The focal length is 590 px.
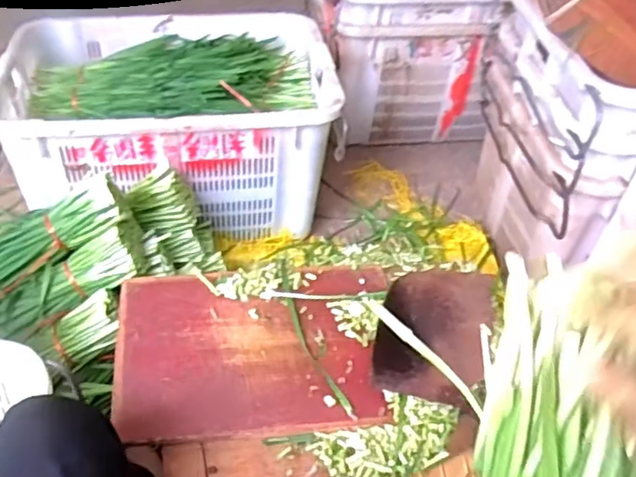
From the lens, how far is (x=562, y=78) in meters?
0.967

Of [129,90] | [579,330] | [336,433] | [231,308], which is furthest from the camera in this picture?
[129,90]

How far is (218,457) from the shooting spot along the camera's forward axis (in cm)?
65.0

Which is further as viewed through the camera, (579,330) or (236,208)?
(236,208)

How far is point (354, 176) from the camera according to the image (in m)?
1.446

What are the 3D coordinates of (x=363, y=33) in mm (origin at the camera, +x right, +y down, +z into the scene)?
(96, -441, 1294)

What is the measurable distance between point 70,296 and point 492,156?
854 millimetres

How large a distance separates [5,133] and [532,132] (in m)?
0.892

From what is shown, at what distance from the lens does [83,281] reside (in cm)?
90.5

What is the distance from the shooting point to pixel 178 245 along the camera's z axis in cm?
103.9

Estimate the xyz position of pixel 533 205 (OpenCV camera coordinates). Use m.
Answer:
(0.372, -0.056, 1.067)

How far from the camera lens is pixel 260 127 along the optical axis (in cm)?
104.4

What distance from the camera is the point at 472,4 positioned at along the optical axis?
4.226ft

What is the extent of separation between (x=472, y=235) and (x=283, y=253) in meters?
0.388

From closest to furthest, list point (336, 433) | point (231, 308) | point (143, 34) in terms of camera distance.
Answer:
point (336, 433)
point (231, 308)
point (143, 34)

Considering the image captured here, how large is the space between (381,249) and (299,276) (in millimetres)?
458

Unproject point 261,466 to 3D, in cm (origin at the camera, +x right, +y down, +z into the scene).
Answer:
(-6.2, 25.2, 65.1)

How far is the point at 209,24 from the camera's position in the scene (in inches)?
50.43

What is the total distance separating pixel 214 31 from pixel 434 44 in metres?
0.484

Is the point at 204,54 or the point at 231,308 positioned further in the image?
the point at 204,54

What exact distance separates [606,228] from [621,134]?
5.82 inches

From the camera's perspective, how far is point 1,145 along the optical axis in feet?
3.240
